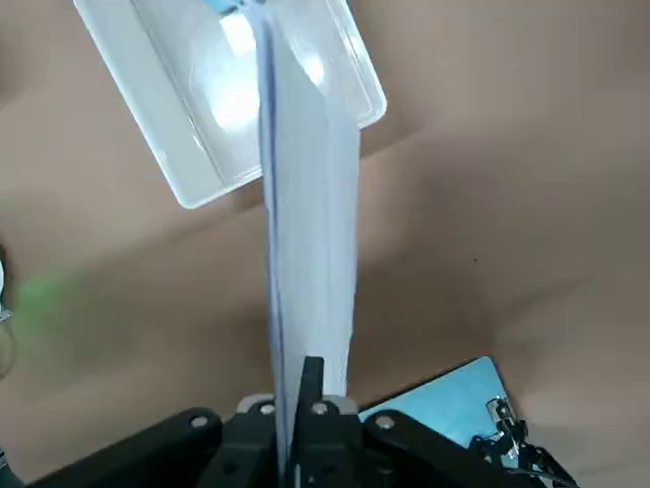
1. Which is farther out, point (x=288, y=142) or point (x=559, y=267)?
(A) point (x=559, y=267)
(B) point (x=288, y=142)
A
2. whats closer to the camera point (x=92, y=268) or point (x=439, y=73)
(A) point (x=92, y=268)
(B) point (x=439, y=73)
B
